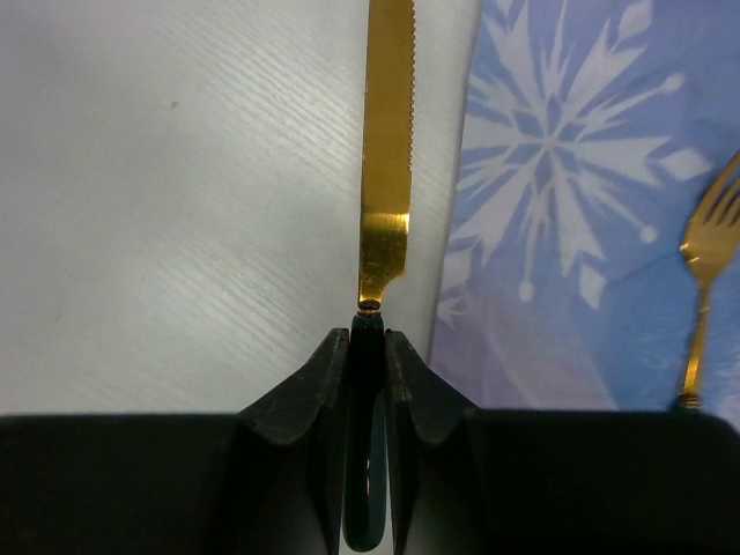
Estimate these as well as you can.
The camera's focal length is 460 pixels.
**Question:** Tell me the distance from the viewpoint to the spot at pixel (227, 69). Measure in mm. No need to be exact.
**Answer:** It's roughly 167 mm from the lens.

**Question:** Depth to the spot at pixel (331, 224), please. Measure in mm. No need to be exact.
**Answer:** I'd say 175 mm.

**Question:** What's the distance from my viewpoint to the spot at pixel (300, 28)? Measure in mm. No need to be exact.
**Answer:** The camera is 166 mm from the spot at pixel (300, 28).

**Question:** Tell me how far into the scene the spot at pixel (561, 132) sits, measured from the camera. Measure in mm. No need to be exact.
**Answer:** It's about 171 mm away.

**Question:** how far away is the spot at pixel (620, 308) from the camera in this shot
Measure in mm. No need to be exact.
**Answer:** 182 mm or so.

